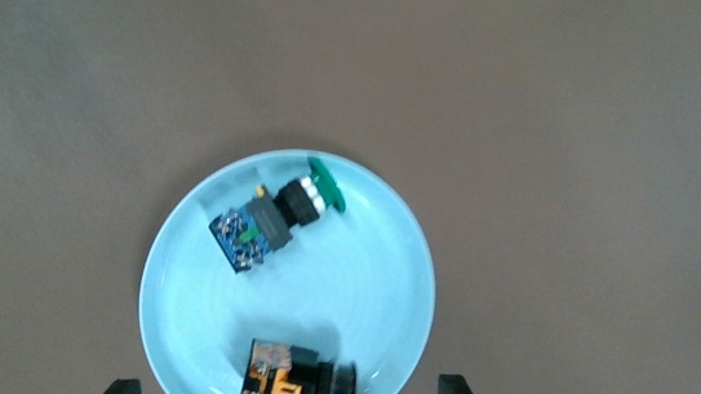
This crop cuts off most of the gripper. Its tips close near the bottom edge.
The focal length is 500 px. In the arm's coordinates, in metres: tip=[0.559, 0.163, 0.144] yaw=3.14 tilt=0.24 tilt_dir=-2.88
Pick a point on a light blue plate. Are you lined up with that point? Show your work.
Light blue plate: pixel (347, 292)
Where the gripper would land: (251, 290)
Offset right in the image ~ 0.064 m
Offset up in the image ~ -0.006 m
Image right, in the arm's axes = (cos(yaw), sin(yaw)) = (cos(3.14), sin(3.14)) = (-1.000, 0.002)
Image up, in the arm's axes = (-sin(yaw), cos(yaw)) = (-0.002, -1.000)
Move = offset right * image right + offset up * image up = 0.064 * (-1.000, 0.002) + (-0.006) * (-0.002, -1.000) = (-0.064, 0.006) m
New position = tip + move = (0.559, 0.163) + (-0.064, 0.006) = (0.495, 0.169) m
Distance to move = sqrt((-0.064)**2 + 0.006**2) = 0.064 m
Lined up (within 0.02 m)? 0.064 >= 0.02, so no
